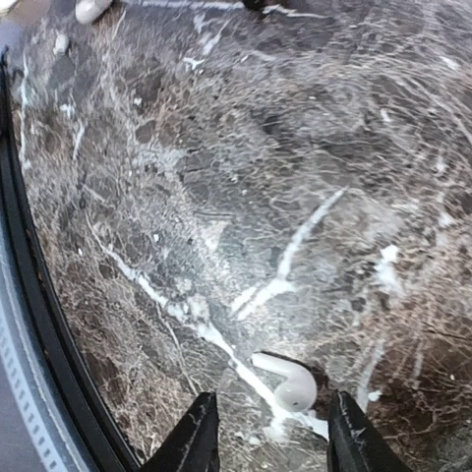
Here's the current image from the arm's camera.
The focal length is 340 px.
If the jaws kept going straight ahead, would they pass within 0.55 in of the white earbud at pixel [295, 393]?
Nope.
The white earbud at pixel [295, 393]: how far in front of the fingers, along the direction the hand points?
0.9 in.
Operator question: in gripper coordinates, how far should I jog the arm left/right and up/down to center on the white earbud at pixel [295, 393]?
0.4 in right; 0.9 in down.
